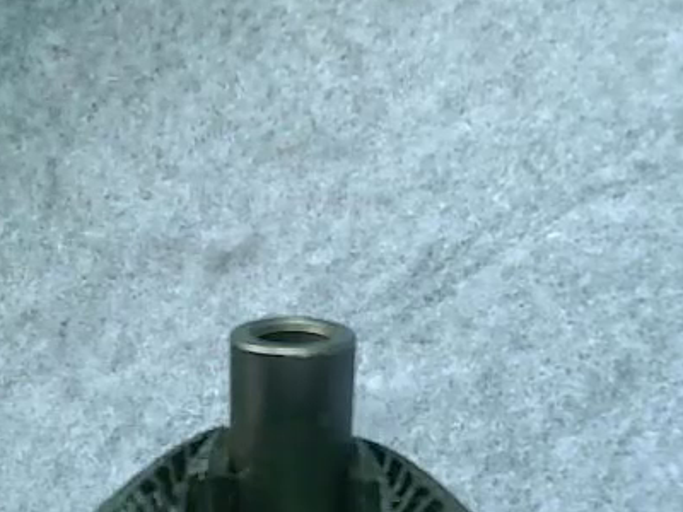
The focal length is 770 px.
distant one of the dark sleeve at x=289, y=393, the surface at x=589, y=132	The surface at x=589, y=132
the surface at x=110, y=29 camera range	24 cm
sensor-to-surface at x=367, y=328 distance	19 cm
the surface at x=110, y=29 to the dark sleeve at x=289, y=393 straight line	17 cm
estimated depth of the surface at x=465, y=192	19 cm
